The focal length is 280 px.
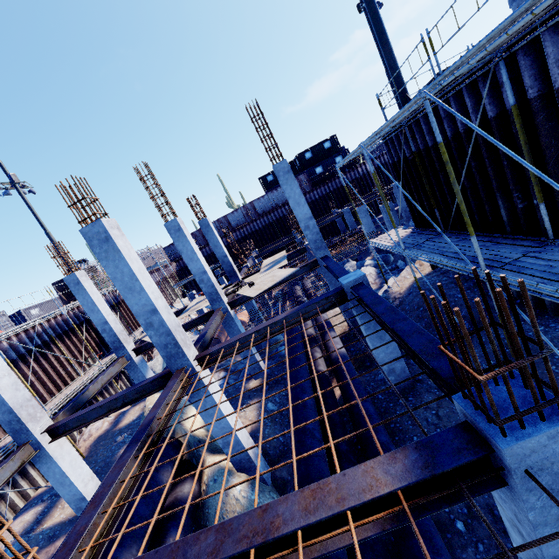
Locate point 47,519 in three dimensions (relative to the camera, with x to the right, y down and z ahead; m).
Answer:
(-8.23, 8.51, 9.92)

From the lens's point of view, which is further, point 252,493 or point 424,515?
point 252,493

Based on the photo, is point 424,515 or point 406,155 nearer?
point 424,515

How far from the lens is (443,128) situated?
7.86 meters

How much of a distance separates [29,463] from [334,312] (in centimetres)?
1573

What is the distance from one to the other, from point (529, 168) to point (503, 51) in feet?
9.60

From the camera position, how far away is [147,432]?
5.28 metres

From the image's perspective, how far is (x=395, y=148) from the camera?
1080 cm

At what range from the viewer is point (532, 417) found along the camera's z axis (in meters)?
2.11

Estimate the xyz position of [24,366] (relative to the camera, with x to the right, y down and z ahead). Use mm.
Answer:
(-12881, 4397, 14141)

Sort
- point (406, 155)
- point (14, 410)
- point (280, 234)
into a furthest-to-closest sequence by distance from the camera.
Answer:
1. point (280, 234)
2. point (406, 155)
3. point (14, 410)

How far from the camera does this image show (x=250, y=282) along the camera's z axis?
12.9m

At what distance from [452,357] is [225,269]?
15450mm

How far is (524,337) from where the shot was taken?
6.73 feet

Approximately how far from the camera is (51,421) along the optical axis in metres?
8.32

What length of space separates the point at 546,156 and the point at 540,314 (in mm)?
4208

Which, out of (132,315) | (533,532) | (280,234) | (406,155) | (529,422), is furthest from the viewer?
(280,234)

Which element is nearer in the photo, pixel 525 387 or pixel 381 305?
pixel 525 387

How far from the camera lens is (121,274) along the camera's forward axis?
22.3ft

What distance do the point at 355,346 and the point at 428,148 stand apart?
25.1 feet

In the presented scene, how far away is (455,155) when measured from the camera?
25.3 feet

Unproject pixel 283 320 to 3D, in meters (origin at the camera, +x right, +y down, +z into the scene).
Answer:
(0.10, 1.07, 7.38)

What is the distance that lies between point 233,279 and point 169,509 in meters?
11.4
